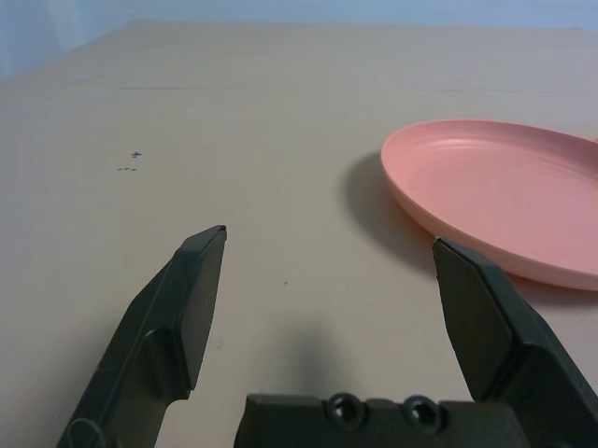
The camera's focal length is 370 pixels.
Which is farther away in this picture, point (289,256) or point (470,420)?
point (289,256)
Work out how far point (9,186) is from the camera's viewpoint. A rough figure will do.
267mm
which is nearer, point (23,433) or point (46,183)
point (23,433)
